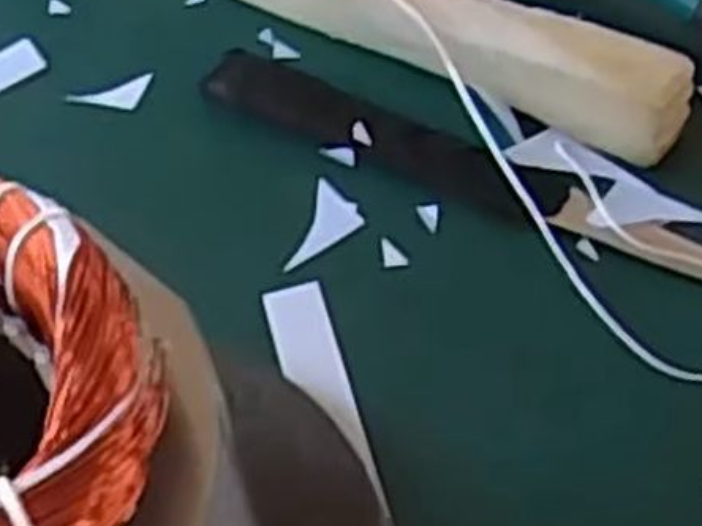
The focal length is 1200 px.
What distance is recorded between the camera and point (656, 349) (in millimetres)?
407

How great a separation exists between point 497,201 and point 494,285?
0.035 meters

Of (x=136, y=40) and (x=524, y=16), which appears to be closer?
(x=524, y=16)

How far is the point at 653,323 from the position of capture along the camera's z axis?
412 mm

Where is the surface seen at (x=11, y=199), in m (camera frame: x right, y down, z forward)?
(-0.077, -0.015, 0.282)

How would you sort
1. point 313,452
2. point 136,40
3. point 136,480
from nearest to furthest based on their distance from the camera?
point 136,480
point 313,452
point 136,40

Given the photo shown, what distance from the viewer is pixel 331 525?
1.208ft

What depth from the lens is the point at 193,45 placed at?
20.61 inches

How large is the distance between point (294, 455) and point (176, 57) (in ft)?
0.688

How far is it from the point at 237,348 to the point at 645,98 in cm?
17.1

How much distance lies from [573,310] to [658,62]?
0.321 feet

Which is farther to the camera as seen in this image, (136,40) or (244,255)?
(136,40)

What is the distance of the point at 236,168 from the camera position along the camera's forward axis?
0.476m

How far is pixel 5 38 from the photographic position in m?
0.535

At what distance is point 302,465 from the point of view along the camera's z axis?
38.2 cm

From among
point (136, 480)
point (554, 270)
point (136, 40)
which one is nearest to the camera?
point (136, 480)

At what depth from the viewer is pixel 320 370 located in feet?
1.361

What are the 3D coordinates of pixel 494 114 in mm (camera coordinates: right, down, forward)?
(56, -58, 460)

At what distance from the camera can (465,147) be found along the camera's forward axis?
456 mm

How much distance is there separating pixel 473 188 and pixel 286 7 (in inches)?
4.72

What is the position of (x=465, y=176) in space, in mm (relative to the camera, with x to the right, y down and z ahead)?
(44, -33, 451)

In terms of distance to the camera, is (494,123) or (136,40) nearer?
(494,123)

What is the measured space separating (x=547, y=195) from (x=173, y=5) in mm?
202
